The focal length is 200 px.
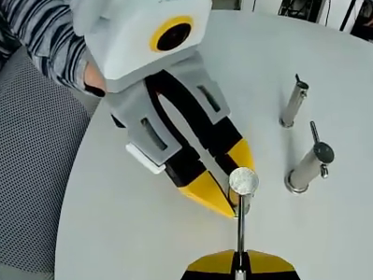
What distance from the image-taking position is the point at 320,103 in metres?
0.229

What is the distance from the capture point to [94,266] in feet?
0.517

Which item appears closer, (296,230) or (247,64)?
(296,230)

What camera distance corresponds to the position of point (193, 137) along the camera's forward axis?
22.1 centimetres

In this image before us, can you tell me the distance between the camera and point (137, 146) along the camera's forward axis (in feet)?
0.423

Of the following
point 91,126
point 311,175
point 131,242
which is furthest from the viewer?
point 91,126

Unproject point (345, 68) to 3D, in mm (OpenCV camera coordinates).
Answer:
(292, -153, 273)

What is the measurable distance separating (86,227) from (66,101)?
194 mm

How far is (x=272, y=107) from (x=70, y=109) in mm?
296

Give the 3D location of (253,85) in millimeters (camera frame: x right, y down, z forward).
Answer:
(90, -78, 258)

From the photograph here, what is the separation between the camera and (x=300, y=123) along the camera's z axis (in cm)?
21.3

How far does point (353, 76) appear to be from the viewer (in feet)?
0.854

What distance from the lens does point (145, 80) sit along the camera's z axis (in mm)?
137

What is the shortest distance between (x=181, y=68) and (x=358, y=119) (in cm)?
25.7

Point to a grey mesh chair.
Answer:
[4,178]

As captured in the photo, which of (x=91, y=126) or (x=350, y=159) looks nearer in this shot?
(x=350, y=159)

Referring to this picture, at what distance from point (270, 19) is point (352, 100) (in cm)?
29.9

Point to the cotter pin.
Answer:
(238,231)

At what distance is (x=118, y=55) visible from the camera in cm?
9.4
